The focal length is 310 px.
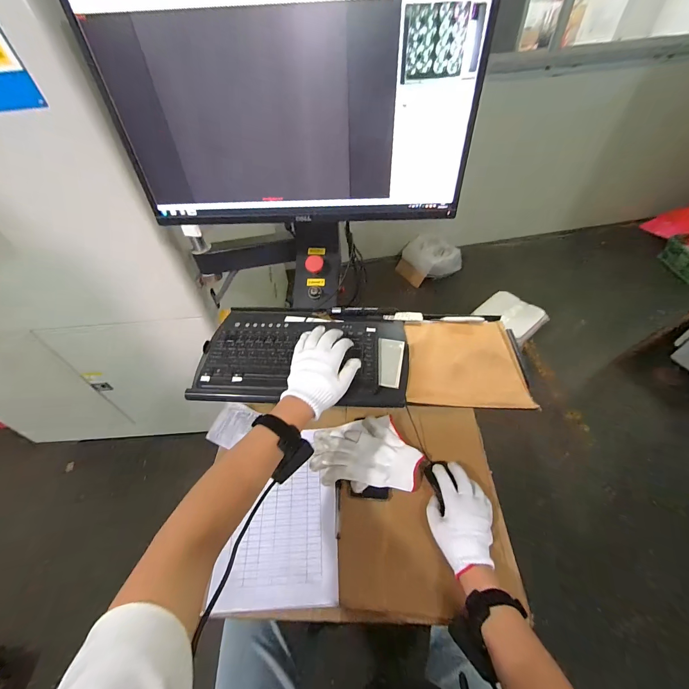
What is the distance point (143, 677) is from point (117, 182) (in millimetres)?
1081

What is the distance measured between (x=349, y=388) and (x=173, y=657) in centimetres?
33.9

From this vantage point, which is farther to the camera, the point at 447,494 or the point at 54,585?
the point at 54,585

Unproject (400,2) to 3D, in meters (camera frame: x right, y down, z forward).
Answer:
(0.069, -0.420, 0.377)

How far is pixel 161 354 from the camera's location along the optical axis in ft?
3.95

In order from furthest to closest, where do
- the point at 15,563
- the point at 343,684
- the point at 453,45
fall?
the point at 15,563, the point at 343,684, the point at 453,45

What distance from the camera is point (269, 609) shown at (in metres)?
0.48

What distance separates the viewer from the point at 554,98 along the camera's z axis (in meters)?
1.74

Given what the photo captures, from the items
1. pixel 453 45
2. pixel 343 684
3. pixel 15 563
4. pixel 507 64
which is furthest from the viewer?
pixel 507 64

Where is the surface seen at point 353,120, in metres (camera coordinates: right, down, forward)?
(0.013, -0.336, 0.462)

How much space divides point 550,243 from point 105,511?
8.621 ft

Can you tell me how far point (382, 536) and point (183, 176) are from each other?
0.71 meters

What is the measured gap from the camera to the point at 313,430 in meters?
0.67

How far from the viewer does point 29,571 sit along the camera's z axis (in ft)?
3.65

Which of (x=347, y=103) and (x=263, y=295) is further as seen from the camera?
(x=263, y=295)

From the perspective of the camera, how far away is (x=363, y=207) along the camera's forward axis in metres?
0.56

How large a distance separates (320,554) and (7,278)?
106.5 centimetres

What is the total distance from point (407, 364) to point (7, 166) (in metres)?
0.98

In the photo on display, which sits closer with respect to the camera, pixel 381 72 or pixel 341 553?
pixel 381 72

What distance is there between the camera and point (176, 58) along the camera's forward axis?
0.42m

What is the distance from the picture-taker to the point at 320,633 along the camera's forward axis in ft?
1.83

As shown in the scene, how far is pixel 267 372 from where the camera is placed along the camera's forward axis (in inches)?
21.66

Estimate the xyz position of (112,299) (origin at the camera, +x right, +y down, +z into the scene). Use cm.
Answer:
(-78.6, -15.2, 104.3)
